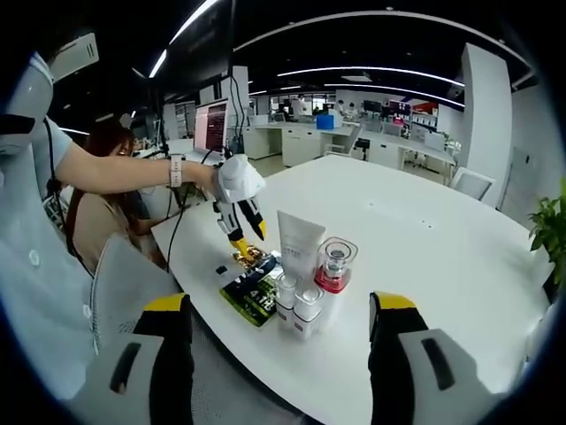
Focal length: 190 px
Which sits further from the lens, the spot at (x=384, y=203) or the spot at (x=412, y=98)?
the spot at (x=412, y=98)
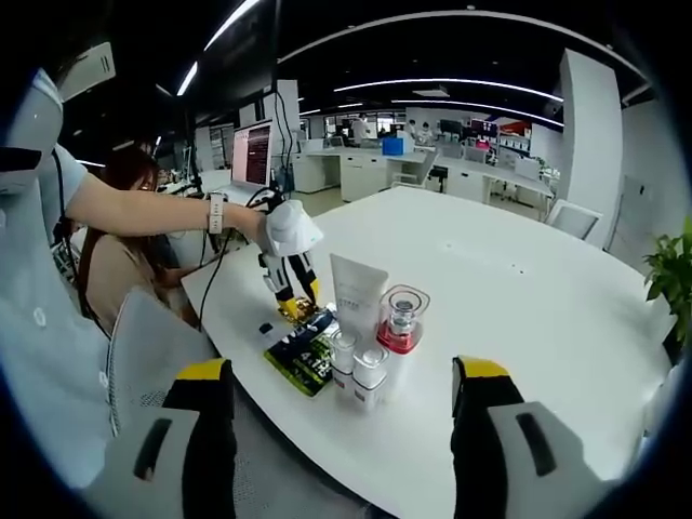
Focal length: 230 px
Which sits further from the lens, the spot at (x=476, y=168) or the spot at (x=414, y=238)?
the spot at (x=476, y=168)
